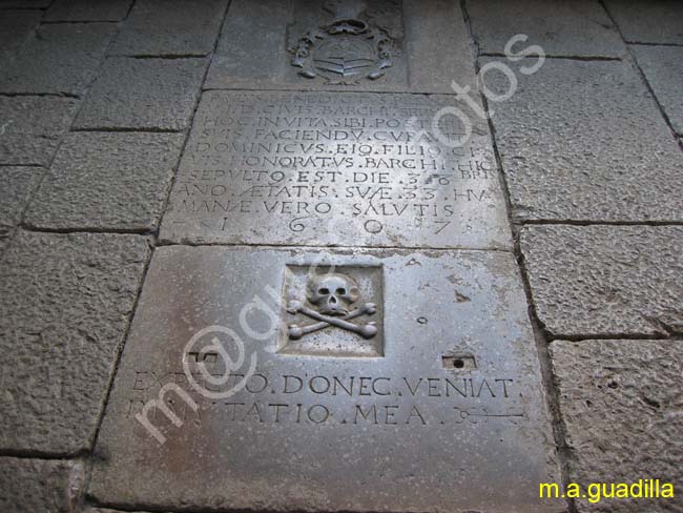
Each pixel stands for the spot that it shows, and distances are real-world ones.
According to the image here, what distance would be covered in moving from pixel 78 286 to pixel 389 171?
1347 mm

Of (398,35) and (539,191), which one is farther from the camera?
(398,35)

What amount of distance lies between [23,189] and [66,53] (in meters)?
1.20

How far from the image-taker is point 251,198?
2115mm

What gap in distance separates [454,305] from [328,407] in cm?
59

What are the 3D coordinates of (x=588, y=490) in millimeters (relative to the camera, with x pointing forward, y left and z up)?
(1403, -703, -664)

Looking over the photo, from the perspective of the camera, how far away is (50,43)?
9.82 feet

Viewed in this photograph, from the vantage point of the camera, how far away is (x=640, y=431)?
4.90 ft

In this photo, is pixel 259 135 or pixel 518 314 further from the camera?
pixel 259 135

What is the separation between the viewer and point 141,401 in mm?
1551

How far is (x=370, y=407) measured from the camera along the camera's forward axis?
1.53 m

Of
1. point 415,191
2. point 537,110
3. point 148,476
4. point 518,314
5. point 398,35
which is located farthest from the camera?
point 398,35

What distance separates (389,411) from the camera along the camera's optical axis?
5.00ft

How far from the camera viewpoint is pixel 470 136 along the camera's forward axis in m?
2.40

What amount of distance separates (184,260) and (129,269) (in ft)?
0.67

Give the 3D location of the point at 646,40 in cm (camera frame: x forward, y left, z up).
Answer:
(304, -188, 133)

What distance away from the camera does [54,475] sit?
142 cm

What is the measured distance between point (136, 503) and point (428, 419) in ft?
2.85

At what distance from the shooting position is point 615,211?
2.09m

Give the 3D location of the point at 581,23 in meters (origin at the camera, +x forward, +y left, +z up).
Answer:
(3.15, -1.53, 1.49)

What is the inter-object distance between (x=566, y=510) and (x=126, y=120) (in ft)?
8.06

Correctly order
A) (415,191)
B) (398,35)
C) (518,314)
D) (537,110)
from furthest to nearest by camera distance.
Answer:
(398,35)
(537,110)
(415,191)
(518,314)

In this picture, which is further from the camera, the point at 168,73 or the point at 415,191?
the point at 168,73
